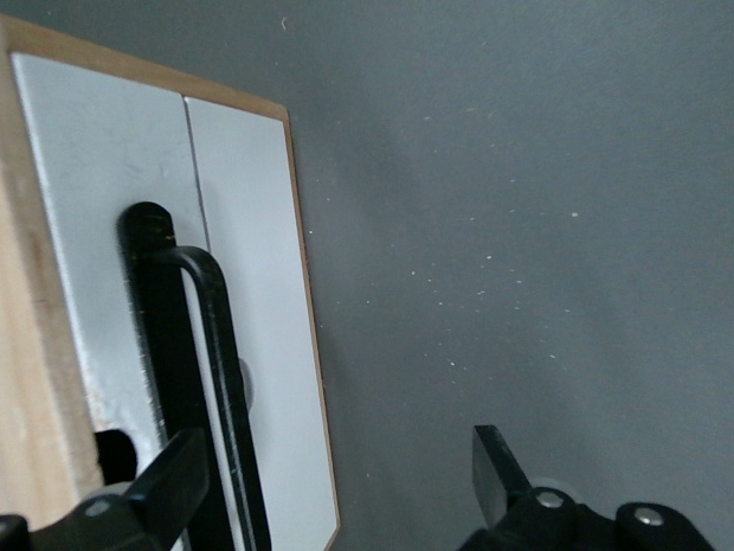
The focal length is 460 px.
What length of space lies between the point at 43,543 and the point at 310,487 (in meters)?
0.262

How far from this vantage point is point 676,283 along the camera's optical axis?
0.919 ft

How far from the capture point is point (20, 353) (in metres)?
0.163

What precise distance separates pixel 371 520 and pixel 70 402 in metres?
0.291

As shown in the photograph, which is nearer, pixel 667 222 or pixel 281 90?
pixel 667 222

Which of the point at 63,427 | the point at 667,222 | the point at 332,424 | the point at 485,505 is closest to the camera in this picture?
the point at 485,505

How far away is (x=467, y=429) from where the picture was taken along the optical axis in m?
0.341

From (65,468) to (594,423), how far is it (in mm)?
306

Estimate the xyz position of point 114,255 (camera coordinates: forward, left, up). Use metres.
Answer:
(0.188, 0.104, 0.008)

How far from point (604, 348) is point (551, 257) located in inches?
2.77

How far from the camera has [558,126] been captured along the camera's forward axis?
286mm

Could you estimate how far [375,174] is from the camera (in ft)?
1.079

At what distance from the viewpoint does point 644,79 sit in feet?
0.874

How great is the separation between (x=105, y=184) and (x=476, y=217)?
22.0cm

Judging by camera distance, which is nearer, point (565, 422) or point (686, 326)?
point (686, 326)

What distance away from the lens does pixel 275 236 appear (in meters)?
0.312

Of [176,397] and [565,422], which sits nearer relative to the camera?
[176,397]

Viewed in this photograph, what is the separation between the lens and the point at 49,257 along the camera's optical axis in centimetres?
16.3

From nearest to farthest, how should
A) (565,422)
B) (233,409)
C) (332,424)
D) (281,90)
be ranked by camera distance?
(233,409), (565,422), (281,90), (332,424)

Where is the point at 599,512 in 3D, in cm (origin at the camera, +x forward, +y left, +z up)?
(32.1, -16.6, -16.9)

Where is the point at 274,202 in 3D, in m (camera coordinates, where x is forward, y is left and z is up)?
(0.313, 0.063, 0.050)

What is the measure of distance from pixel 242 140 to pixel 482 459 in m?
0.229

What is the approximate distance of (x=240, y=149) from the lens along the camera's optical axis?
10.98 inches
